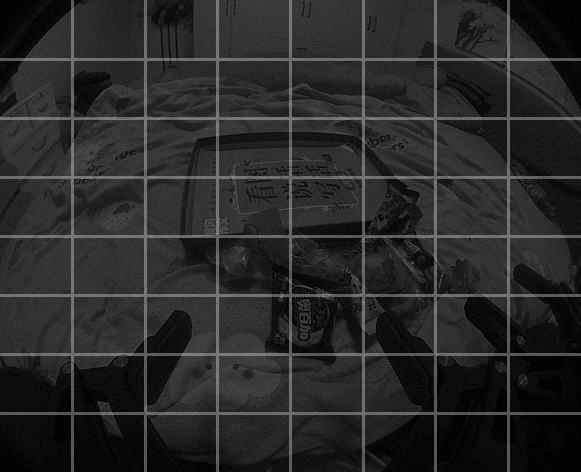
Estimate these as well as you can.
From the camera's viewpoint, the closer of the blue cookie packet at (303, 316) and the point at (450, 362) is the point at (450, 362).
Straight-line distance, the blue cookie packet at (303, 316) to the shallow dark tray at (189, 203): 19.2 cm.
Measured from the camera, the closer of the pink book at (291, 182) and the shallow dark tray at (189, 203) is the shallow dark tray.
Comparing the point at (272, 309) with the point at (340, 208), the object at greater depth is the point at (340, 208).
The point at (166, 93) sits 43.7 cm from the camera.
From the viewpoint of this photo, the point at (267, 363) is 17.3 cm away.
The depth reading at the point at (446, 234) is 26.8 cm.
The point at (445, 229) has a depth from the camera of 27.7 cm.
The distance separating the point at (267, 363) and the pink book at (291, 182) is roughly 24.5 cm.
